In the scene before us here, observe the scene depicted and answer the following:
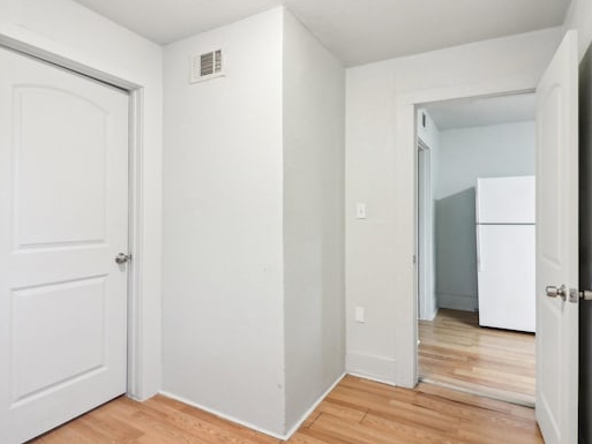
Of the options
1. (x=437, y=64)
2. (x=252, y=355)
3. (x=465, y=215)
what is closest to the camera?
(x=252, y=355)

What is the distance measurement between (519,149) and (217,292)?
13.9 ft

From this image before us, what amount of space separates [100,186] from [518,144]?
466 cm

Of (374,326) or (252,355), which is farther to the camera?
(374,326)

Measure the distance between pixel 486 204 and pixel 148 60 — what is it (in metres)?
3.66

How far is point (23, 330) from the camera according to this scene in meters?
1.81

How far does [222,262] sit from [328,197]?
862mm

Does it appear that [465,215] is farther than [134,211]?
Yes

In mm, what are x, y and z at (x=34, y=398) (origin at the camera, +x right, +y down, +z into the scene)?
(-1385, 933, 1856)

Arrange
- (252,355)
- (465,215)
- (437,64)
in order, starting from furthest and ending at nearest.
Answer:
1. (465,215)
2. (437,64)
3. (252,355)

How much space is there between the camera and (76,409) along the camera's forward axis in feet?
6.71

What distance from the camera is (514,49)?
2.25 m

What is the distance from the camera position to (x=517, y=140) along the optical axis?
445 cm

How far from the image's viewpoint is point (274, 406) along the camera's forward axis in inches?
77.0

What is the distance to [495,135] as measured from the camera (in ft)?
14.9

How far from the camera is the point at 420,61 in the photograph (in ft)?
8.20

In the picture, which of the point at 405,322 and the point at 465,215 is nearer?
the point at 405,322

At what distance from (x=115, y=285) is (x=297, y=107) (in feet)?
5.23

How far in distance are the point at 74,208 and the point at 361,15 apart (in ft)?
6.53

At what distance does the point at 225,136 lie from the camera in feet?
6.94

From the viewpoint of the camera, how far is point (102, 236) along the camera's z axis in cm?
217

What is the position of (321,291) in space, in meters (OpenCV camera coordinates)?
(0.17, 0.47, 2.37)

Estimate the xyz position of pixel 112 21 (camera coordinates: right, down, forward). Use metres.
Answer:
(-1.08, -1.18, 2.08)
